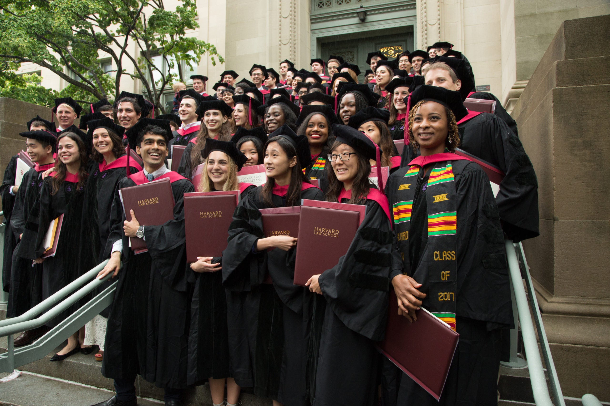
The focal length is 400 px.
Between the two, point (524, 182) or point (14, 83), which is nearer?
point (524, 182)

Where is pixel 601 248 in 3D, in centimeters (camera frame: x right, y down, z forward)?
(258, 40, 346)

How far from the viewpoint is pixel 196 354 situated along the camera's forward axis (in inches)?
130

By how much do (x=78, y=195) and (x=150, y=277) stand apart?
187 cm

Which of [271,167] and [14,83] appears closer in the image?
[271,167]

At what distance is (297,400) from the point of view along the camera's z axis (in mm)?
2986

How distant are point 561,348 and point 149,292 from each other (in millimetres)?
3629

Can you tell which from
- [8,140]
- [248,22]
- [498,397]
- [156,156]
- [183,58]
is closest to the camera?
[498,397]

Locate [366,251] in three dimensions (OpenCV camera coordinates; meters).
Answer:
(0.39, 0.31, 2.55)

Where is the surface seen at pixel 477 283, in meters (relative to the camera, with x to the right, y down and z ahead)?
(1.03, 0.48, 2.38)

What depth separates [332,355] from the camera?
8.54 feet

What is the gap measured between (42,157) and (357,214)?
5.01 metres

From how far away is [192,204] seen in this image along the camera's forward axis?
3.32 m

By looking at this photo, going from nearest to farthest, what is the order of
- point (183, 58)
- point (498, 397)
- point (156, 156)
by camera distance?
point (498, 397) < point (156, 156) < point (183, 58)

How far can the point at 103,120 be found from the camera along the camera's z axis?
4590 mm

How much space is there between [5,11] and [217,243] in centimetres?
1109

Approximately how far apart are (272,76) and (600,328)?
28.5 ft

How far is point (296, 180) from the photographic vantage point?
336 cm

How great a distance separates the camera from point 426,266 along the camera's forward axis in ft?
7.95

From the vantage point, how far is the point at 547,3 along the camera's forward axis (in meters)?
6.39

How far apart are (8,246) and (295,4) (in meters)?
12.1

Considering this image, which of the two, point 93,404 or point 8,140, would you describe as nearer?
point 93,404

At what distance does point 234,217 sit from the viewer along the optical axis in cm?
322
